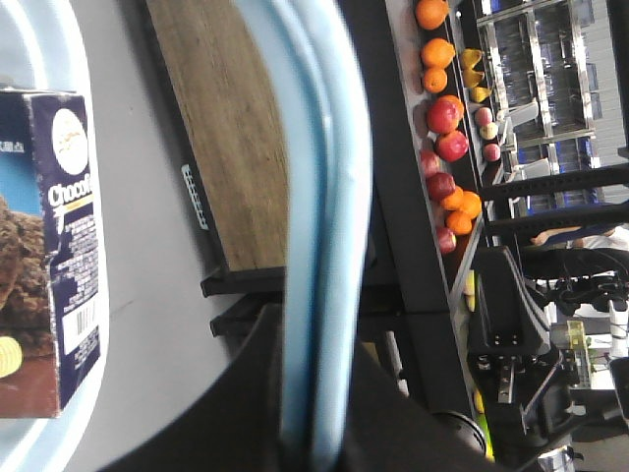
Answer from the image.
Question: quick q: the surface at (442, 170) under 4m from the cam?
1) Yes 2) No
Answer: 1

Question: I'd like to know which is nearer the camera: the surface at (125, 384) or the surface at (244, 277).
1) the surface at (244, 277) 2) the surface at (125, 384)
Answer: 2

Question: please estimate depth for the surface at (248, 302)
1) 11.76m 2) 1.48m 3) 5.89m 4) 2.95m
Answer: 2

